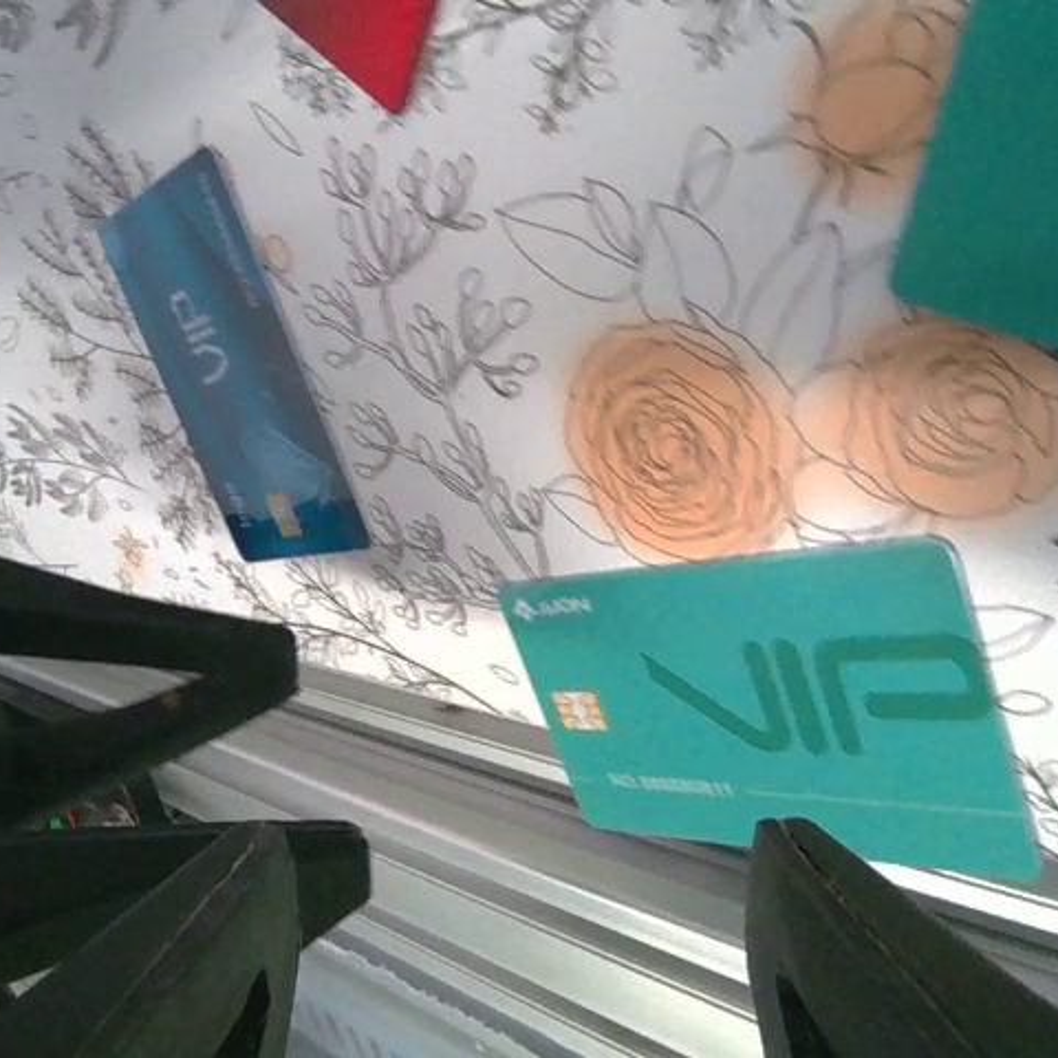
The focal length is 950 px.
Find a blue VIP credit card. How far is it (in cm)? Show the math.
Position in the image: (177, 243)
Edges: (154, 183), (301, 554)
Apparent span = sqrt((301 - 154)^2 + (554 - 183)^2) = 399 px
Real span ≈ 8.5 cm
Distance = focal length * real span / apparent span = 950 * 8.5 / 399 = 20.2 cm
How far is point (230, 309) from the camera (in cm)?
19.7
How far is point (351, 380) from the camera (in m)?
0.184
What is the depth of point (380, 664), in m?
0.220
